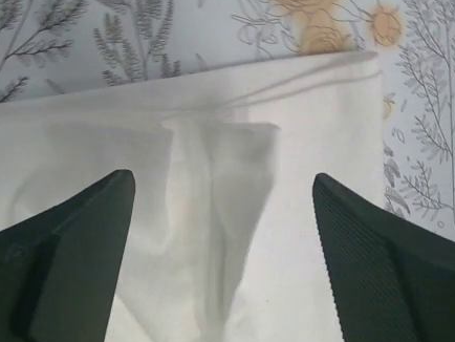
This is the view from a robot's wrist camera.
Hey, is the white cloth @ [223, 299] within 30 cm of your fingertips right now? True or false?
True.
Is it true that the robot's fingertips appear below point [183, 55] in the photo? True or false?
True.
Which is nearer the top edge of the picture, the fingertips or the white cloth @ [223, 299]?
The fingertips.
